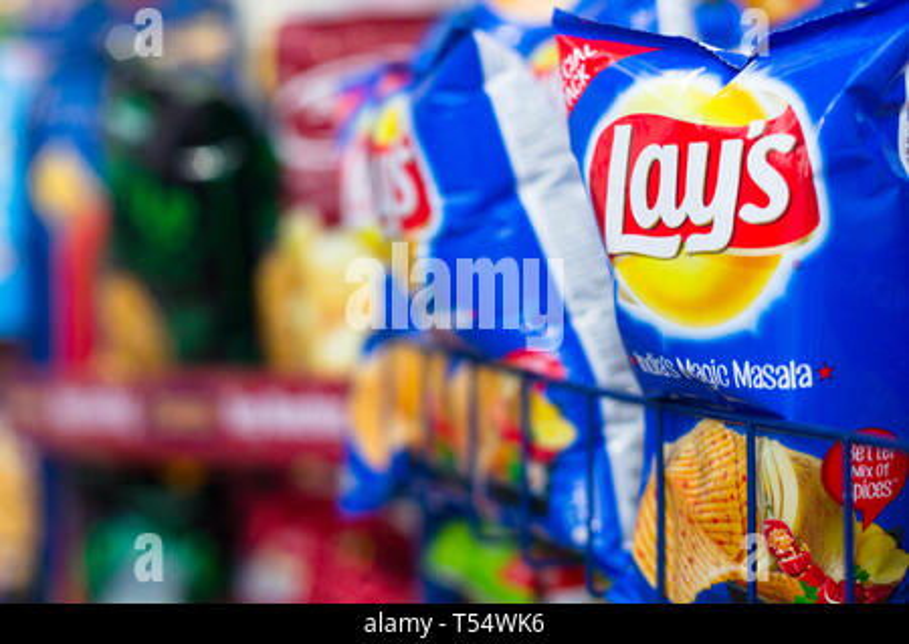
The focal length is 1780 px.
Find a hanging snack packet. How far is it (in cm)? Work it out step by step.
Location: (510, 279)
Edges: (449, 33), (611, 570)
Size in pixels = sqrt((611 - 449)^2 + (570 - 33)^2) = 561 px
Real size: about 22.3 cm
Depth = focal length * real size / size in pixels = 1780 * 22.3 / 561 = 70.8 cm
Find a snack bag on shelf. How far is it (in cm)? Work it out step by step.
Location: (182, 227)
Edges: (178, 360), (186, 85)
Size in pixels = sqrt((186 - 178)^2 + (360 - 85)^2) = 275 px
Real size: about 18.8 cm
Depth = focal length * real size / size in pixels = 1780 * 18.8 / 275 = 121.7 cm
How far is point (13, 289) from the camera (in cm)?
126.8
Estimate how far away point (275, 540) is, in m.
1.257
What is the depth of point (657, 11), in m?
0.638
